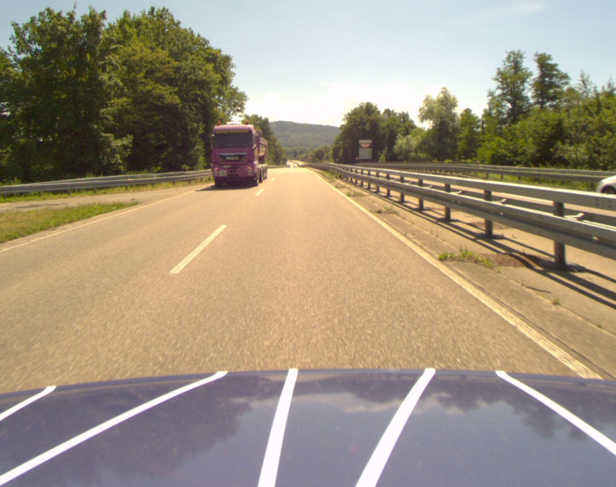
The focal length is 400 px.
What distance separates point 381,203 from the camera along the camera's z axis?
46.7 ft

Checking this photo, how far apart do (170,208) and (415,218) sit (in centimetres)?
858

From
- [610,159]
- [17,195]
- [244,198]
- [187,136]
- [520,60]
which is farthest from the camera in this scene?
[520,60]

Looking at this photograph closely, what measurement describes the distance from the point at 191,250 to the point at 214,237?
3.77 feet

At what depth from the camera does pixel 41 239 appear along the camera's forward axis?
909cm

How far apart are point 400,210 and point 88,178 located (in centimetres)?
1755

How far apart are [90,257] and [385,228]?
620cm

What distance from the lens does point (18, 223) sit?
10.5 m

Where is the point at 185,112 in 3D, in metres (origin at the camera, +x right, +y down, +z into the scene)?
(-9.66, -10.13, 29.83)

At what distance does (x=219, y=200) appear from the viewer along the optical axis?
1651cm

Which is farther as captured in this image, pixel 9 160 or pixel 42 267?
pixel 9 160

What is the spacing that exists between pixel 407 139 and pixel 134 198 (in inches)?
2649

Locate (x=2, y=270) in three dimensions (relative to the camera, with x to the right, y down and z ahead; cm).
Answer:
(-492, 42, 650)

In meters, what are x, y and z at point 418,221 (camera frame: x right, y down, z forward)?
(2.80, -0.61, 10.57)

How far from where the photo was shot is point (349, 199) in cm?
1572

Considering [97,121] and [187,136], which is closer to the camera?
[97,121]

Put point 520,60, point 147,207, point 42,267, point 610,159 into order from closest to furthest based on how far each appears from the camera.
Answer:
point 42,267, point 147,207, point 610,159, point 520,60

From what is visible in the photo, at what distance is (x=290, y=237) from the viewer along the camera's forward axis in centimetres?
857

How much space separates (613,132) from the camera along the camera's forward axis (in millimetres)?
24436

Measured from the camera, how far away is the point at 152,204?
51.6 feet

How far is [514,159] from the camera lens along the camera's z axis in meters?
32.2

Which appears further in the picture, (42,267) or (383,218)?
(383,218)

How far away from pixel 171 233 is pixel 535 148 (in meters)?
26.9
